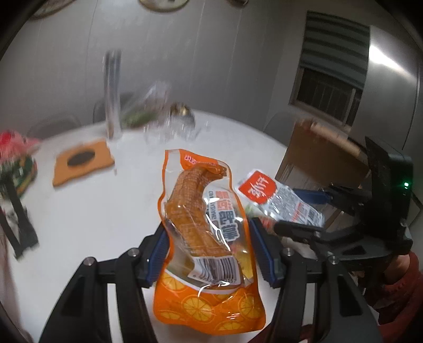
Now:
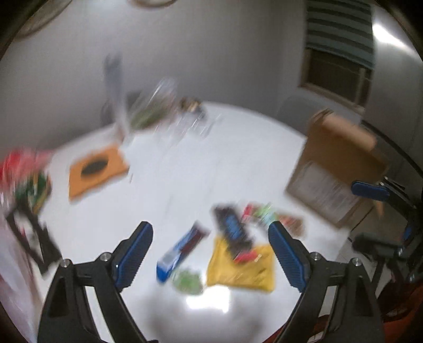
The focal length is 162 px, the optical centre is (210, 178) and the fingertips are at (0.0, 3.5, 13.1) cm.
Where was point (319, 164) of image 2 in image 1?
[301, 169]
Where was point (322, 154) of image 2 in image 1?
[304, 158]
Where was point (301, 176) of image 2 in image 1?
[283, 180]
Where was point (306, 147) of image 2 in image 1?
[288, 150]
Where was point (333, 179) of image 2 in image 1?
[314, 184]
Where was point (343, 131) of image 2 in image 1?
[325, 135]
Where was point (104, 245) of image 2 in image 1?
[82, 232]
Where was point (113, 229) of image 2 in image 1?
[92, 218]
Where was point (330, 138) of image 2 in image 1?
[314, 141]
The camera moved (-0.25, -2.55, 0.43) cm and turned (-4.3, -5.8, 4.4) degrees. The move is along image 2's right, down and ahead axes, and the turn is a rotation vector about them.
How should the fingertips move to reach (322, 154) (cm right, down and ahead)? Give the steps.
In image 1: (304, 158)
Lens distortion: noticeable, but triangulation still works here
With the camera's turn undone = (304, 158) rotated by (4.3, 5.8, -4.4) degrees = (326, 135)
Disparity in y = 135 − 154 = -19 px
Pixels from centre = 135 − 178 = -43 px
Depth = (focal length × move down − pixels from centre × move ahead) ÷ disparity = (162 × (-2.55) − (-43) × 0.43) ÷ (-19) = (-413.1 − (-18.49)) ÷ (-19) = -394.61 ÷ (-19) = 20.8 cm
Right of the camera ≈ 17.5 cm
Down from the camera ≈ -3.7 cm
Offset = (right, down, depth) − fingertips = (17.5, -3.7, 20.8) − (0.0, 3.5, 13.1) = (17.5, -7.2, 7.7) cm
Between the fingers? no
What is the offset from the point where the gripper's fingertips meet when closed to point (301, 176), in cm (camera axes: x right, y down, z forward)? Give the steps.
In image 1: (283, 180)
Lens distortion: noticeable, but triangulation still works here
With the camera's turn undone = (283, 180) rotated by (4.3, 5.8, -4.4) degrees = (303, 161)
Disparity in y = 161 − 176 = -15 px
Pixels from centre = 161 − 178 = -17 px
Depth = (focal length × move down − pixels from centre × move ahead) ÷ disparity = (162 × (-2.55) − (-17) × 0.43) ÷ (-15) = (-413.1 − (-7.31)) ÷ (-15) = -405.79 ÷ (-15) = 27.1 cm
Right of the camera ≈ 17.2 cm
Down from the camera ≈ -0.3 cm
Offset = (right, down, depth) − fingertips = (17.2, -0.3, 27.1) − (0.0, 3.5, 13.1) = (17.2, -3.8, 14.0) cm
Between the fingers? no
